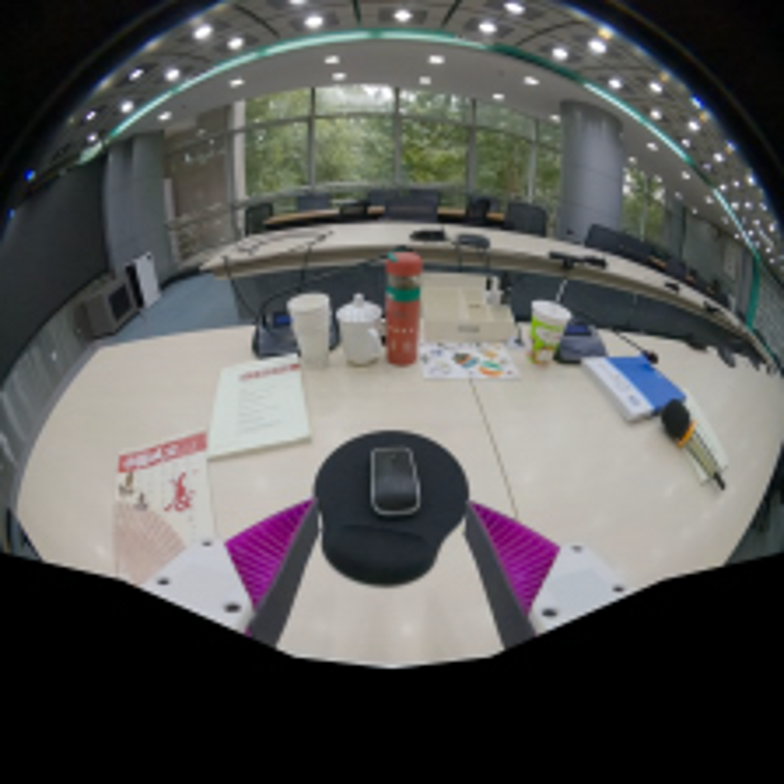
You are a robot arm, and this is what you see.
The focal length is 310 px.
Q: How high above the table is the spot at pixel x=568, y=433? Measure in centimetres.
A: It's 0.0 cm up.
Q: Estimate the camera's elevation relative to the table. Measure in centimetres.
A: The camera is at 36.0 cm.
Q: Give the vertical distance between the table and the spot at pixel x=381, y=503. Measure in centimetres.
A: Its height is 2.2 cm.
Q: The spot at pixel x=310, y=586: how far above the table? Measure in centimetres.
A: It's 0.0 cm up.
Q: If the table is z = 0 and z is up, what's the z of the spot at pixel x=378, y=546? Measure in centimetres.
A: Its height is 1.8 cm.
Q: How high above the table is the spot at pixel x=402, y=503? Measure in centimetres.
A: It's 2.3 cm up.
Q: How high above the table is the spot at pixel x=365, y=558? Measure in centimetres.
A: It's 1.7 cm up.
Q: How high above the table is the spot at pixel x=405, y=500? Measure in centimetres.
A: Its height is 2.3 cm.
